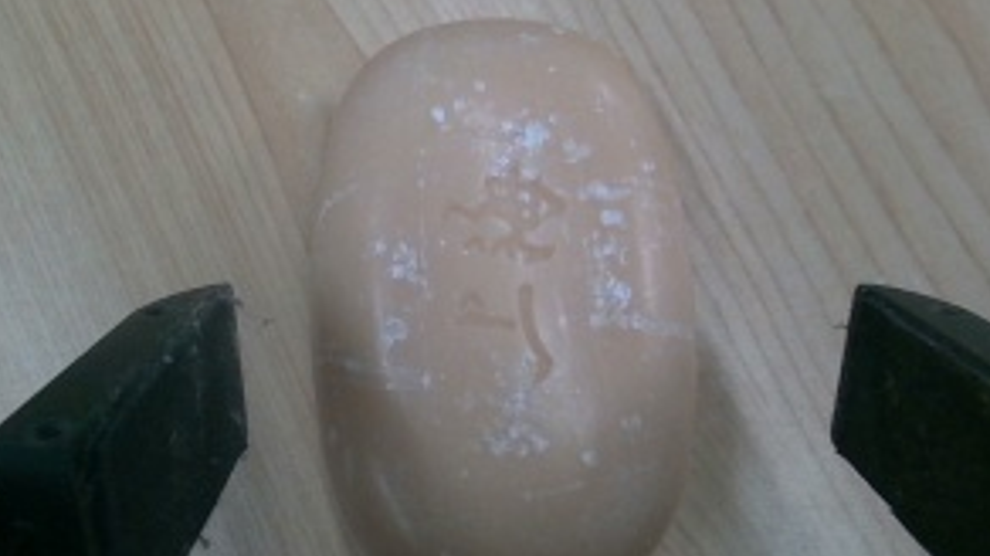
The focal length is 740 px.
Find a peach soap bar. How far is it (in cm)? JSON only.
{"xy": [503, 313], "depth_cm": 10.1}
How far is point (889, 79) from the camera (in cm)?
13.8
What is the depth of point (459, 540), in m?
0.099
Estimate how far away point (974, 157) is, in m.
0.135
